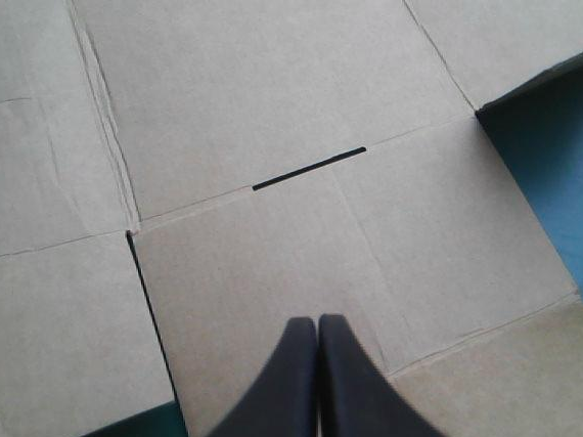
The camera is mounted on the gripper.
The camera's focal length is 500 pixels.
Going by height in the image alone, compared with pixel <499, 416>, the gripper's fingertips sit higher.
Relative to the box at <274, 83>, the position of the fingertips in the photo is lower.
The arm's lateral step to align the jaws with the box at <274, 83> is 1.9 cm left.
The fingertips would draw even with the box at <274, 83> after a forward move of 16.9 cm.
